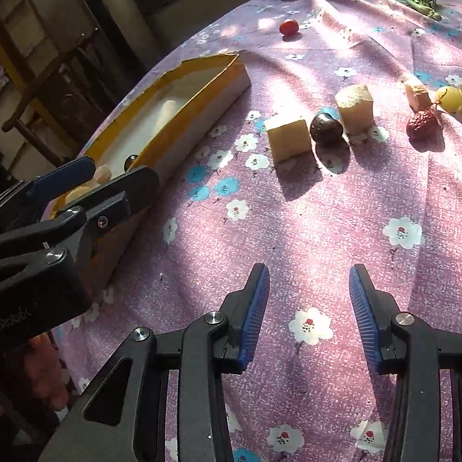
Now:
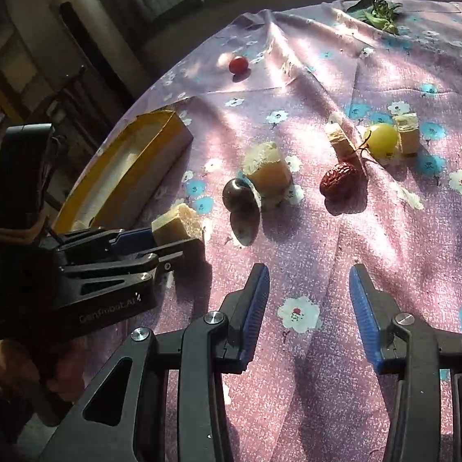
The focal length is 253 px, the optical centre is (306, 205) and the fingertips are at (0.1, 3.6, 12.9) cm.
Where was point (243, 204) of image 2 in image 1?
[331, 138]
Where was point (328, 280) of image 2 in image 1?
[425, 203]
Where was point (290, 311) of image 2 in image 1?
[395, 230]
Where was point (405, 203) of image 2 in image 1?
out of view
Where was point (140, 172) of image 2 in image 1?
[200, 106]
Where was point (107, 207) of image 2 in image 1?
[154, 144]
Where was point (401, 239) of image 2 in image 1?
out of view
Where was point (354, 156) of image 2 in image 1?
[430, 109]
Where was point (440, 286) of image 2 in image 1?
out of view
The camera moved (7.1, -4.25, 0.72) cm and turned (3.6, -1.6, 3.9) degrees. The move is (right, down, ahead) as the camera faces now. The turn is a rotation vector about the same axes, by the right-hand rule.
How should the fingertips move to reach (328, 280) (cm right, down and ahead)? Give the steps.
In image 1: (425, 203)
Lens distortion: too large to triangulate
Depth ≈ 14.7 cm
Right of the camera ≈ 1.4 cm
Down from the camera ≈ 4.5 cm
Offset = (right, down, depth) - fingertips = (1.4, 4.5, 14.7) - (0.1, 3.6, 12.9) = (1.3, 0.9, 1.8) cm
Between the fingers? no
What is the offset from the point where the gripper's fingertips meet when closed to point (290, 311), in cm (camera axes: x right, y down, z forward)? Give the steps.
In image 1: (395, 230)
Lens distortion: small
With the camera's turn undone = (395, 230) rotated by (-3.6, 1.6, -3.9) degrees = (406, 240)
Disparity in x = 406 - 290 = 116 px
Pixels from centre = 406 - 306 = 100 px
Depth = (focal length * move right - pixels from centre * move ahead) / disparity = (253 * 7.1 - 100 * 0.72) / 116 = (1796.3 - 72) / 116 = 1724.3 / 116 = 14.9 cm
Right of the camera ≈ -1.0 cm
Down from the camera ≈ 6.7 cm
Offset = (right, down, depth) - fingertips = (-1.0, 6.7, 14.9) - (0.1, 3.6, 12.9) = (-1.1, 3.1, 2.0) cm
Between the fingers? no
